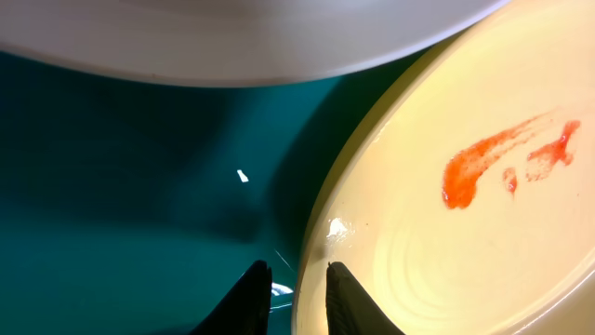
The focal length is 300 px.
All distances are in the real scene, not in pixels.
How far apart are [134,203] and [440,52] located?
0.325ft

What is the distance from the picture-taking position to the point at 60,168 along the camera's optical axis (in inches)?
3.01

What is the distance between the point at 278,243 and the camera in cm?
10.8

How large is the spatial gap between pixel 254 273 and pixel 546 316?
0.194 meters

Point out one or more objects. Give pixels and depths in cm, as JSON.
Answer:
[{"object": "plate", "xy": [465, 261], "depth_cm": 14.0}]

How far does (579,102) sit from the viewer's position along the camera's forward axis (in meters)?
0.116

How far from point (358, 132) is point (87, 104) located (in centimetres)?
7.2

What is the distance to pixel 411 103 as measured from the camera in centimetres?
9.2

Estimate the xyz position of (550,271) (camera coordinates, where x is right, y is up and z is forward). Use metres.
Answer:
(0.141, -0.058, 0.167)

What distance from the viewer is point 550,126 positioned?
0.388 feet

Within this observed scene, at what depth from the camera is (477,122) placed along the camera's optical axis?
4.12 inches

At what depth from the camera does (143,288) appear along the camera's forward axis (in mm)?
104

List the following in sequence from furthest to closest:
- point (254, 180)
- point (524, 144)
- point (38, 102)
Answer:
point (524, 144) > point (254, 180) > point (38, 102)

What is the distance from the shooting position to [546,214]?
0.479ft

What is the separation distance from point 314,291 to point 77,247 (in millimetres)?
77

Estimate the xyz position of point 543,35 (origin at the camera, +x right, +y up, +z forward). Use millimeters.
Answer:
(78, 42, 95)

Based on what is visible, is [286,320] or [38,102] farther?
[286,320]

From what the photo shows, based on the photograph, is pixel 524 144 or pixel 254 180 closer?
pixel 254 180
